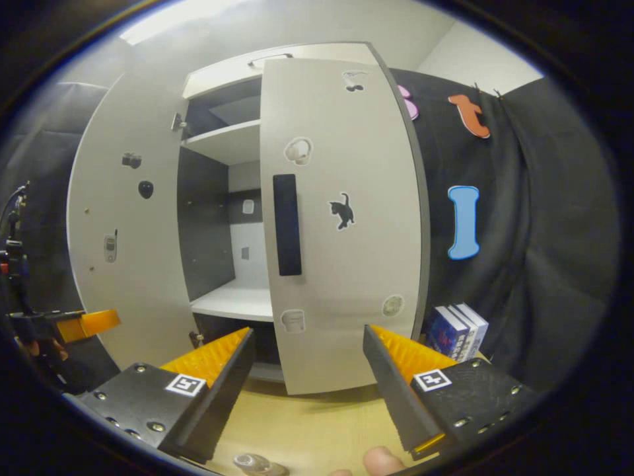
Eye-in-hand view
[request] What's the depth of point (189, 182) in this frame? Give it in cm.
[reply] 45.4 cm.
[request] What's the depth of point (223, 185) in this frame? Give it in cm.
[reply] 63.6 cm.
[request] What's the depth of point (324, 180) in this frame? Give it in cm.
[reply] 30.7 cm.
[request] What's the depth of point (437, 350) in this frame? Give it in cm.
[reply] 43.7 cm.
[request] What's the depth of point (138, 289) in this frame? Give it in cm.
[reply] 27.1 cm.
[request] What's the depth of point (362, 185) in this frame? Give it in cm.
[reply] 31.4 cm.
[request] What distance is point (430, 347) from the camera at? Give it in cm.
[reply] 48.6 cm.
